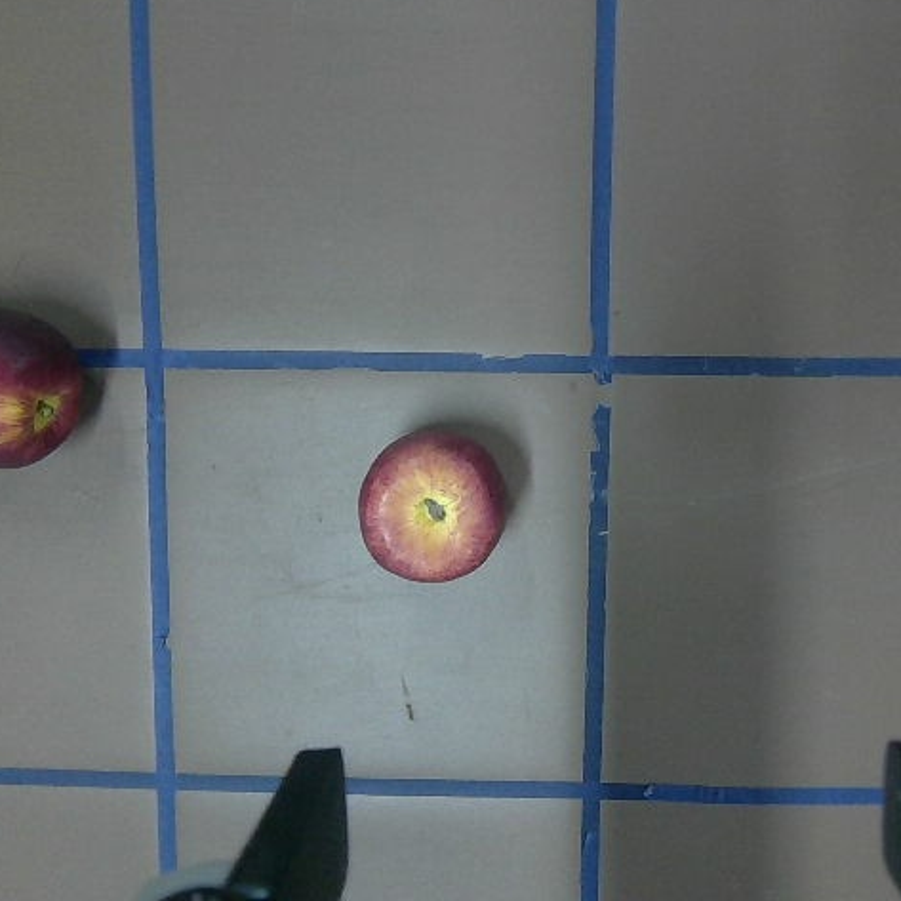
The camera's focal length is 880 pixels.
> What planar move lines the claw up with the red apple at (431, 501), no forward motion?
left 6.5 cm, up 0.3 cm
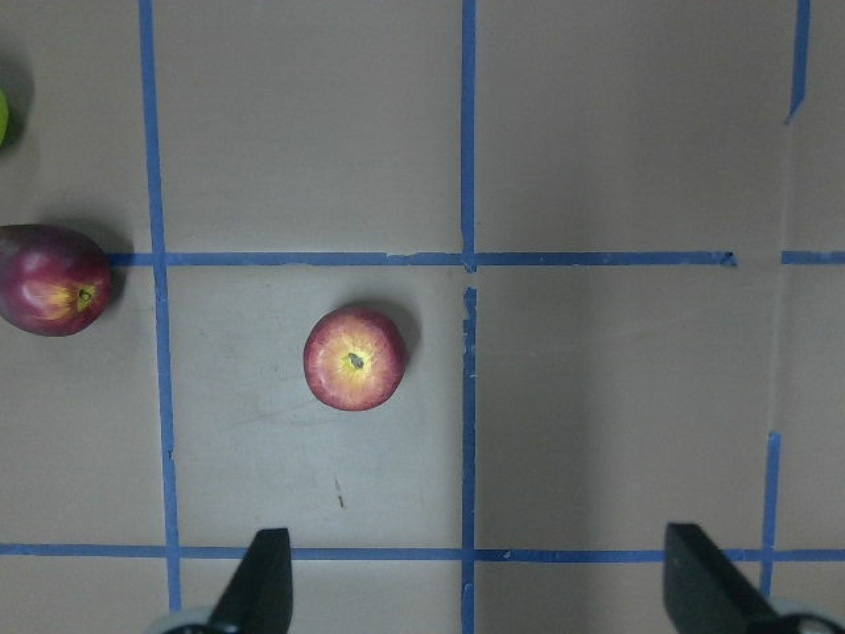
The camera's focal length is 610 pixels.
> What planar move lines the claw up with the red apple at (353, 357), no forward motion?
left 5.8 cm, up 1.1 cm
